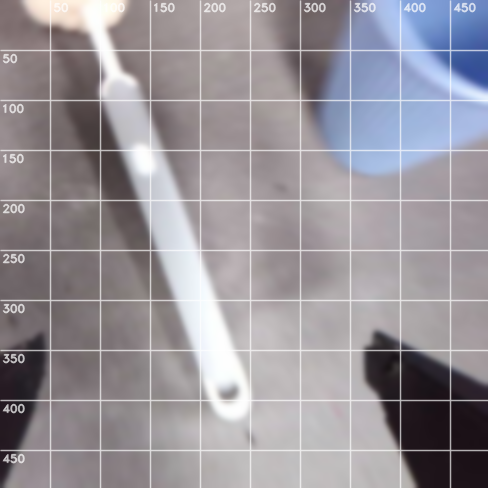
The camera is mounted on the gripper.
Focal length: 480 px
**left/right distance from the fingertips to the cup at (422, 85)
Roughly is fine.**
About 68 mm right.

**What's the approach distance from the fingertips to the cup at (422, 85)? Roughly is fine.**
Around 46 mm to go.

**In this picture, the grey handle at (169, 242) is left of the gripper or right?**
My answer: left.

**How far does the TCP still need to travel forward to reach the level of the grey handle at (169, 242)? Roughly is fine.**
Close to 93 mm.

